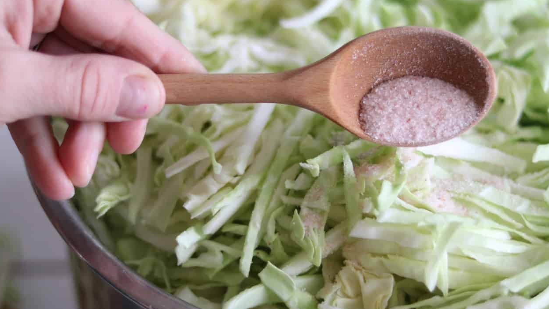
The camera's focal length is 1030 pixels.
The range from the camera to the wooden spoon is 33.0 cm.
